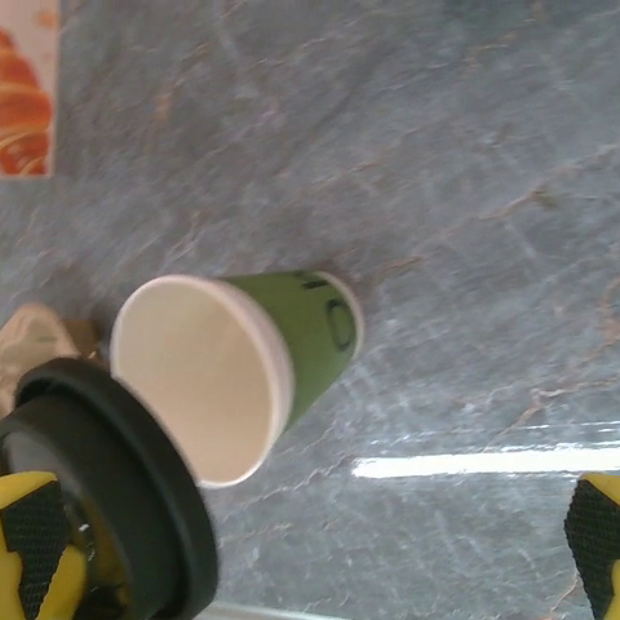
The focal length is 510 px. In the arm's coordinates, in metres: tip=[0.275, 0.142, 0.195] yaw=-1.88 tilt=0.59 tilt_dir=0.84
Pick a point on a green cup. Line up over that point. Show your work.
Green cup: pixel (283, 342)
Where the gripper would land: (509, 308)
Gap right in the image ≈ -0.065 m
Gap up in the image ≈ -0.002 m
Image right, in the arm's axes = (cos(yaw), sin(yaw)) = (cos(-1.88), sin(-1.88)) = (-0.304, -0.953)
Image up, in the arm's axes = (-sin(yaw), cos(yaw)) = (0.953, -0.304)
Move = gap right × image right + gap up × image up = -0.065 × (-0.304, -0.953) + (-0.002) × (0.953, -0.304) = (0.018, 0.063) m
New position = tip + move = (0.275, 0.142) + (0.018, 0.063) = (0.293, 0.205) m
Length of the move = √(0.018² + 0.063²) = 0.066 m
Already lined up (within 0.02 m)? 0.066 ≥ 0.02, so no
